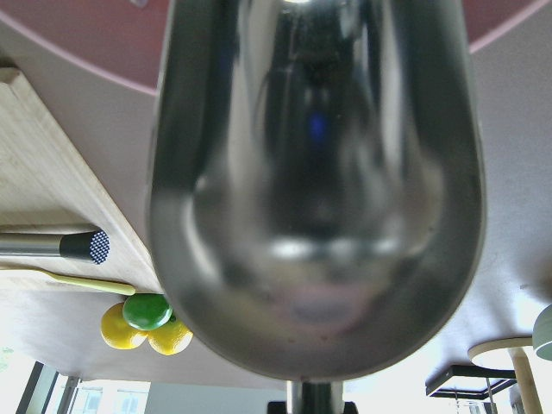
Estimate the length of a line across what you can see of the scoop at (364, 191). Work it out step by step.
True size ≈ 8.6 cm
Endpoints: (152, 191), (482, 191)
Size in the image = 482 − 152 = 330 px
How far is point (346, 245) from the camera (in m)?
0.089
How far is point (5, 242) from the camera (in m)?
0.382
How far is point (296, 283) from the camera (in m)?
0.091
